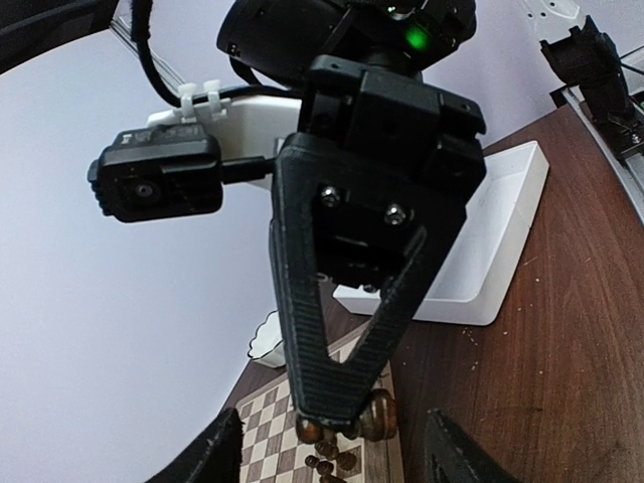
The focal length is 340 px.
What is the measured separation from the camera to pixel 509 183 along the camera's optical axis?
433mm

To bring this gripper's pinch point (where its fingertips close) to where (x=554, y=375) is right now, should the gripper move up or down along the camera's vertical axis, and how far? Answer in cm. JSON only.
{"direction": "down", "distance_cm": 4.3}

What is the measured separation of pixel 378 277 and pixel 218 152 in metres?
0.07

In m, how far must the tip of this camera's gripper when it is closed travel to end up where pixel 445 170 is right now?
0.09

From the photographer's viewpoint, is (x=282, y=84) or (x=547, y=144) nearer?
(x=282, y=84)

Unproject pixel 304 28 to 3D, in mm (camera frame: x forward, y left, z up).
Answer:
(145, 14, 112)

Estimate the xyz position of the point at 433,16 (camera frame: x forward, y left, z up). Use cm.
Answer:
(15.4, -5.8, 13.3)

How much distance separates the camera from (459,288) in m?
0.37

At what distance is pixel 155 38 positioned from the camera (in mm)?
753

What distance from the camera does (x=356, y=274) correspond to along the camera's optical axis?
0.12 meters

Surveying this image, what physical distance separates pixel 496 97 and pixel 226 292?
0.71m

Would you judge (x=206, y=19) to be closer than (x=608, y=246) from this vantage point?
No

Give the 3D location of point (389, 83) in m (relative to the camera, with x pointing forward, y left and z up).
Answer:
(0.099, -0.019, 0.054)

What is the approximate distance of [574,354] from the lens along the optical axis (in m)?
0.21

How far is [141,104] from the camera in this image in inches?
29.60

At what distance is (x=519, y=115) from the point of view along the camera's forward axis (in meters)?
0.57

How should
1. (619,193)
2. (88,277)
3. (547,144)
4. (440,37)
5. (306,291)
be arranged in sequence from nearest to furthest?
(306,291), (440,37), (619,193), (547,144), (88,277)

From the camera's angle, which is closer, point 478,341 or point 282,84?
point 282,84

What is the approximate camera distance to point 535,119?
0.56m

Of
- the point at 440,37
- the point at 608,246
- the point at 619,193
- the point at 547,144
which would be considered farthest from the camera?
the point at 547,144

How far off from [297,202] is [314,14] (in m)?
0.11

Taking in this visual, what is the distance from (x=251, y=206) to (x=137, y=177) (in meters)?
0.78

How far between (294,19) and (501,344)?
0.974ft

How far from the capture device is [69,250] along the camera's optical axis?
539mm

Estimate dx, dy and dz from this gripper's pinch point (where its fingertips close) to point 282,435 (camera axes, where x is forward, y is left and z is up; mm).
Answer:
(271, 60, -167)

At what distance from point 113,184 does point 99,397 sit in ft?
1.92

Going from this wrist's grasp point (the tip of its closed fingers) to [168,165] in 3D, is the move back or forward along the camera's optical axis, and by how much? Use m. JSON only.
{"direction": "forward", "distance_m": 0.019}
